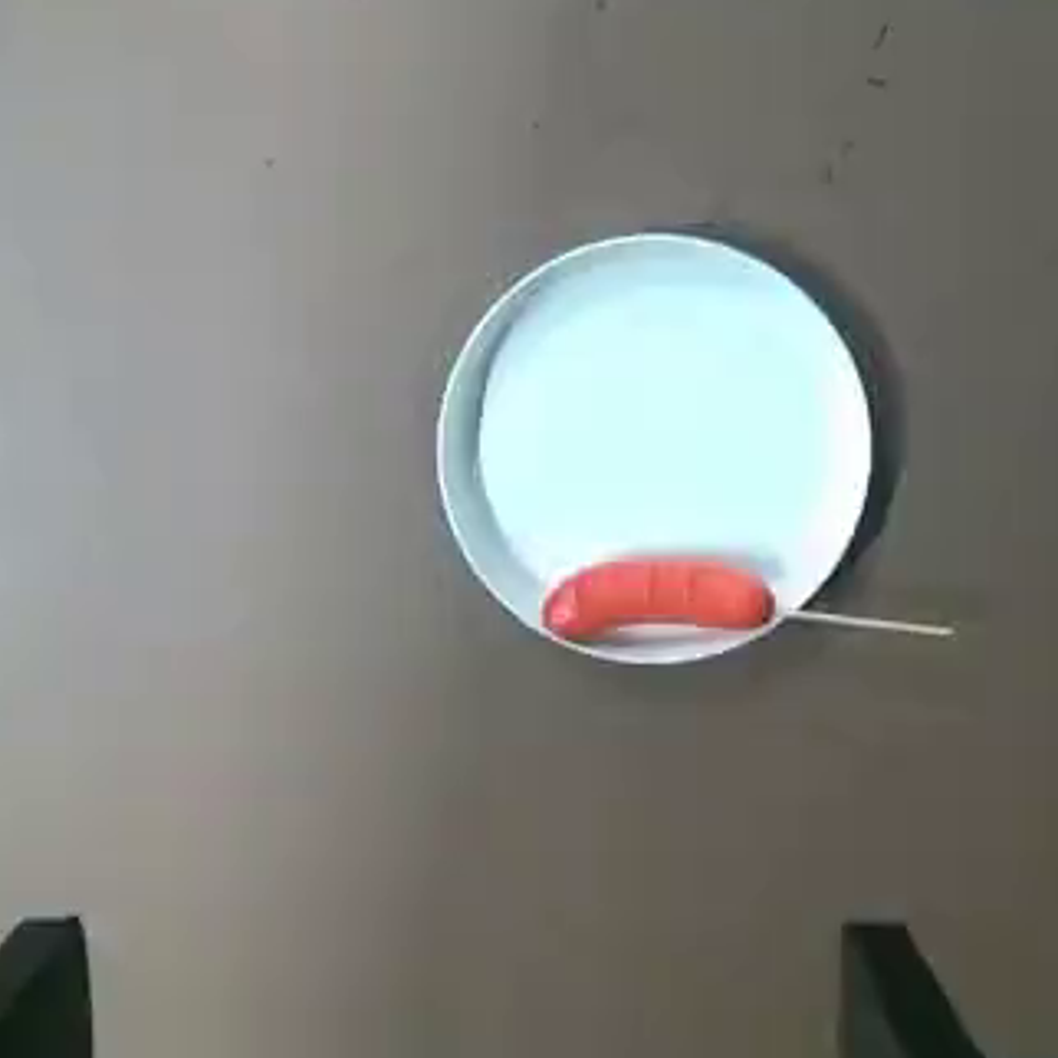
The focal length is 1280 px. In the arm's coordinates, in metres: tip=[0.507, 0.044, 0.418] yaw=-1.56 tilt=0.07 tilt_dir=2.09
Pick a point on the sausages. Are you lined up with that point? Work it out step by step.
Sausages: at (658, 606)
Going straight down, the gripper lands at: (586, 473)
Offset right in the image: about 0.031 m
Offset up in the image: about -0.053 m
Image right, in the arm's axes = (cos(yaw), sin(yaw)) = (cos(-1.56), sin(-1.56)) = (0.011, -1.000)
Image up, in the arm's axes = (-sin(yaw), cos(yaw)) = (1.000, 0.011)
Move = offset right * image right + offset up * image up = 0.031 * (0.011, -1.000) + (-0.053) * (1.000, 0.011) = (-0.053, -0.032) m
New position = tip + move = (0.507, 0.044) + (-0.053, -0.032) = (0.454, 0.012) m
Distance to move = sqrt((-0.053)^2 + (-0.032)^2) = 0.062 m
Lined up (within 0.02 m)? 0.062 >= 0.02, so no
